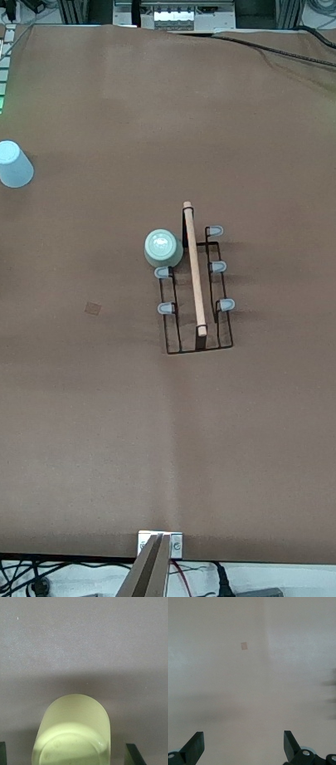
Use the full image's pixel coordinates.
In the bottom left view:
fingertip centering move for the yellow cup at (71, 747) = Right by 0.4 centimeters; up by 1.2 centimeters
